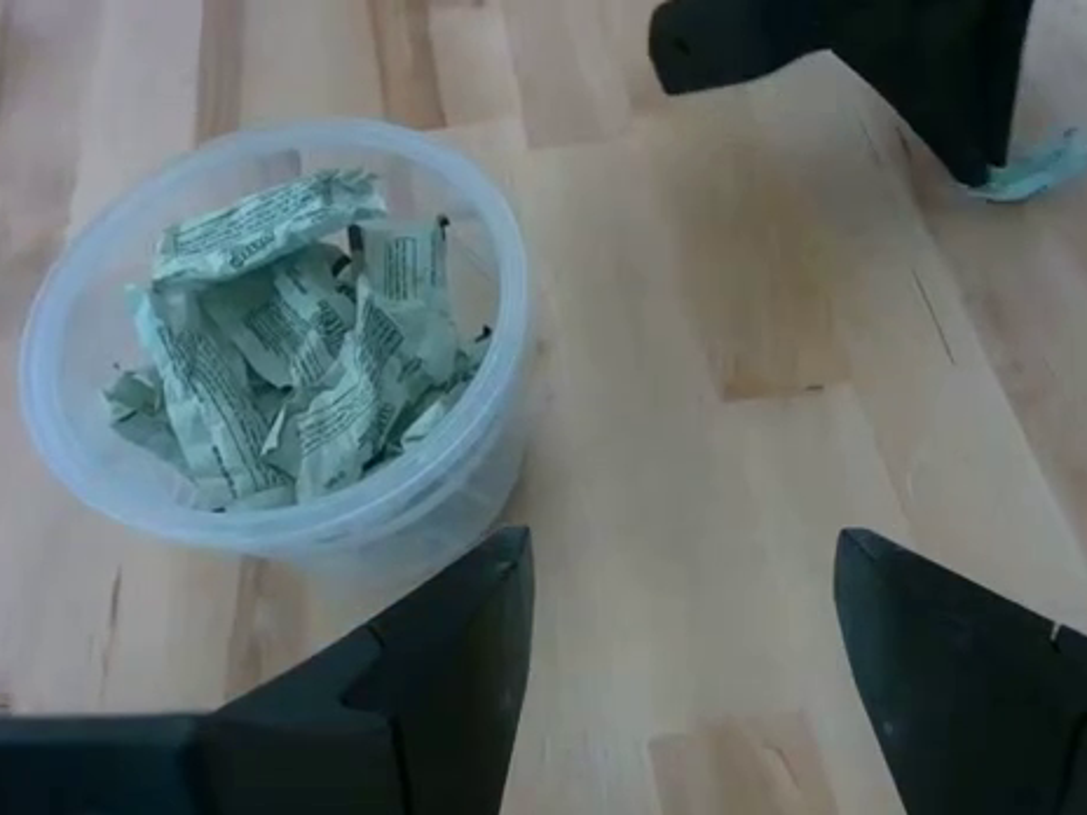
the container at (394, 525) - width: 10.6 centimeters
